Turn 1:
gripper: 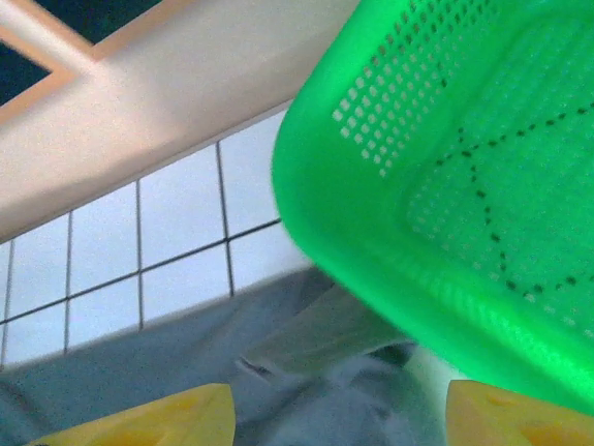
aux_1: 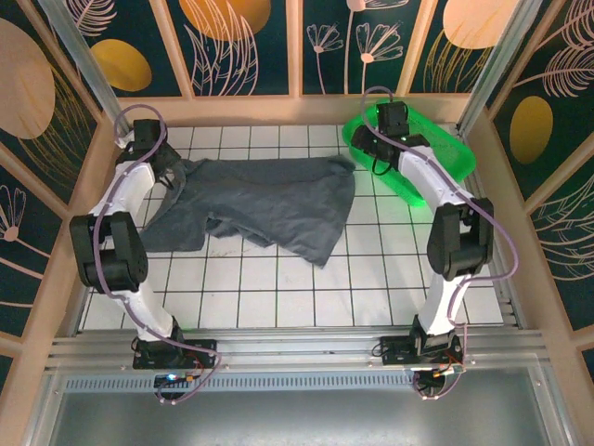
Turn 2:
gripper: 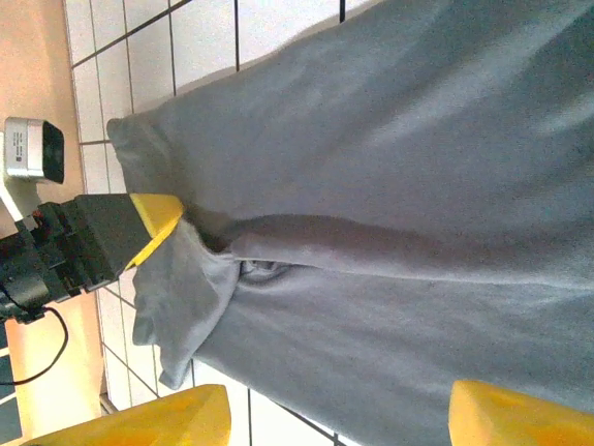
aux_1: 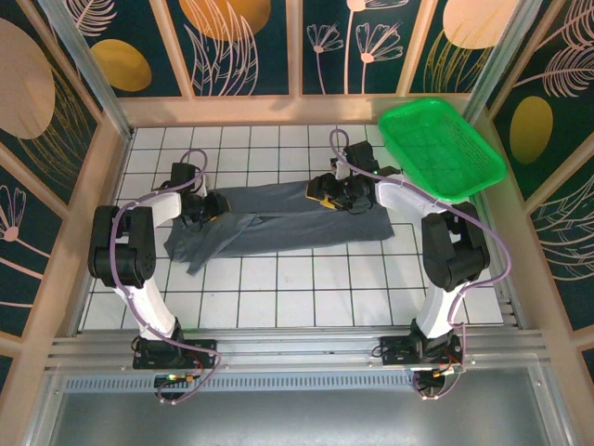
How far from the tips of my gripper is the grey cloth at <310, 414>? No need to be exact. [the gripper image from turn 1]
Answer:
199 millimeters
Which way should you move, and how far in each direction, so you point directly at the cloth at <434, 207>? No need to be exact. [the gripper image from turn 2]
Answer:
right 45 millimeters and up 7 millimeters
